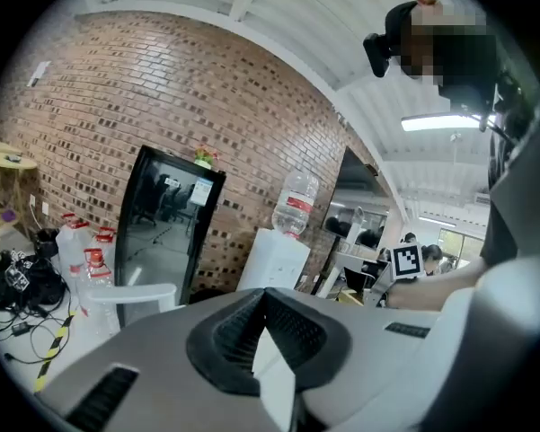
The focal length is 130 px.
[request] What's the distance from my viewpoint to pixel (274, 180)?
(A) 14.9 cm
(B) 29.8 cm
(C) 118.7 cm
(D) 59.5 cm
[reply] (C)
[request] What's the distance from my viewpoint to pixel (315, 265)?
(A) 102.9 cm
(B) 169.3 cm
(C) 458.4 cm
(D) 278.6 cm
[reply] (B)
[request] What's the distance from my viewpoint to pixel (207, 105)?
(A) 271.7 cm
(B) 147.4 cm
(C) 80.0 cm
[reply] (C)
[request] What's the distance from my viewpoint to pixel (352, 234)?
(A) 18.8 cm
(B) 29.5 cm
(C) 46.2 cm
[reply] (B)
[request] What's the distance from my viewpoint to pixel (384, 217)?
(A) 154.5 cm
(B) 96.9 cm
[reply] (A)
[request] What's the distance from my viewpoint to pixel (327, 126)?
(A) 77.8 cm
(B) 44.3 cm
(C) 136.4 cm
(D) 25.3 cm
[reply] (C)
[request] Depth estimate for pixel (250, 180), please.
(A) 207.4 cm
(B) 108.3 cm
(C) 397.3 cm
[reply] (B)
